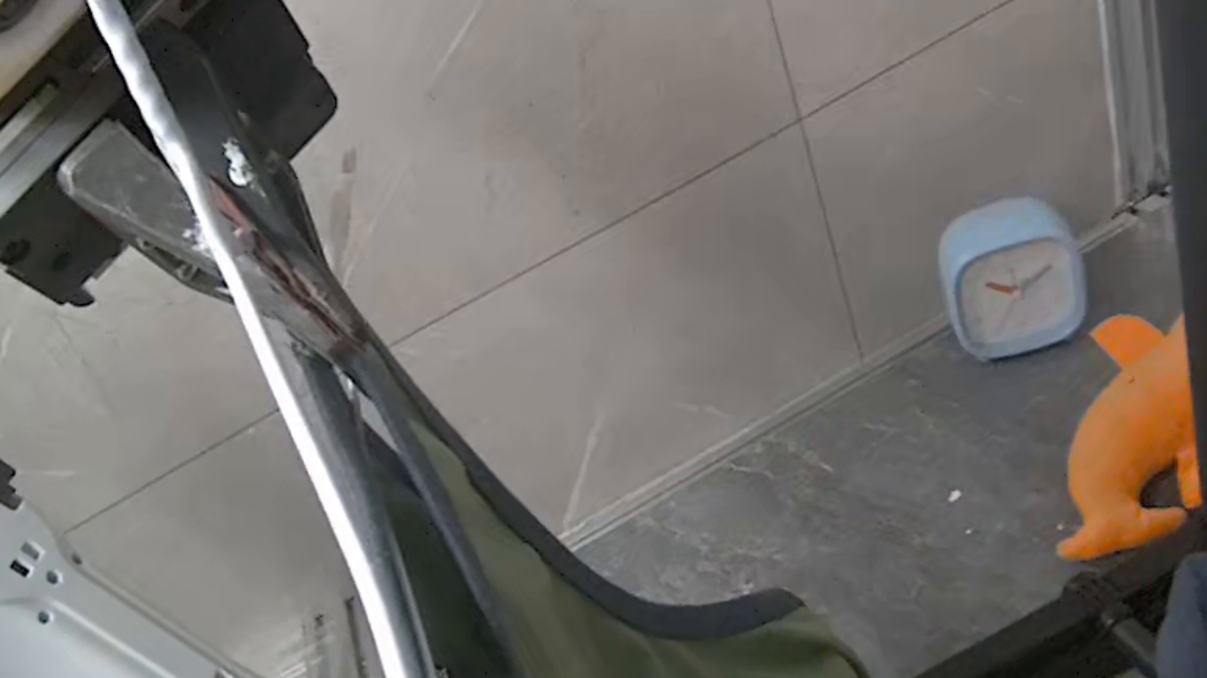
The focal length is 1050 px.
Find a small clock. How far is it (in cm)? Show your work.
Position in the image: (1008, 246)
Edge pixels: (997, 203), (1029, 351)
Apparent size = sqrt((1029 - 997)^2 + (351 - 203)^2) = 151 px
Real size: about 10.4 cm
Depth = focal length * real size / apparent size = 1050 * 10.4 / 151 = 72.3 cm
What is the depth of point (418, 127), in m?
0.73
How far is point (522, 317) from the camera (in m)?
0.81
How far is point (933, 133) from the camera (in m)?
0.85
